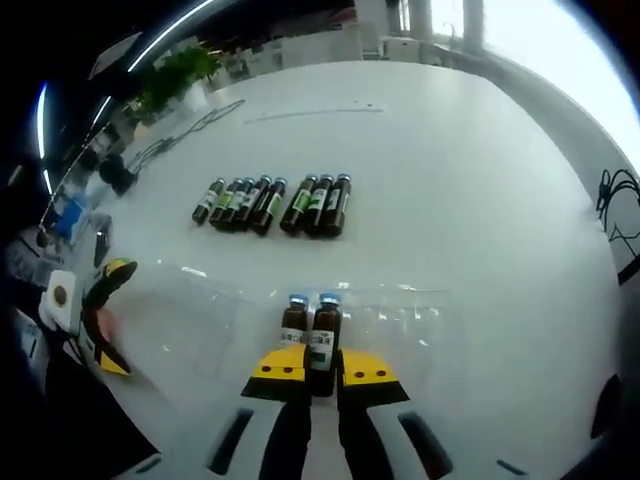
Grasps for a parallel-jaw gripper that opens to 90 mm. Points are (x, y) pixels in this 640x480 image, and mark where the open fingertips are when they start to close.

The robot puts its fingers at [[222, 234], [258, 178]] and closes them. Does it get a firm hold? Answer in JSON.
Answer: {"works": true}

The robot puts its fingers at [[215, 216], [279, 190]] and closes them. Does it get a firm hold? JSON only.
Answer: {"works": false, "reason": "finger_hits_object"}

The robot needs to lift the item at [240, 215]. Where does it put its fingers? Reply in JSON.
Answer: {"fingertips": [[230, 233], [259, 178]]}

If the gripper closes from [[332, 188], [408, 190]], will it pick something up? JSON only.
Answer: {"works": false, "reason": "finger_hits_object"}

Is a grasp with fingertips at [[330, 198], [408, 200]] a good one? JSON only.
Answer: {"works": false, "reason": "finger_hits_object"}

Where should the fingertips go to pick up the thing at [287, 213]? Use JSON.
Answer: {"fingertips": [[286, 202], [359, 206]]}

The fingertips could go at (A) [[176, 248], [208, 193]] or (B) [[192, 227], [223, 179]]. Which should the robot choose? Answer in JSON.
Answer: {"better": "B", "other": "slips"}

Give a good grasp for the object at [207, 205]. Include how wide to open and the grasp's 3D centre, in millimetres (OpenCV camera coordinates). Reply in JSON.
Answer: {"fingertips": [[194, 229], [228, 178]], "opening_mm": 89, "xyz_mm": [-158, -58, 241]}

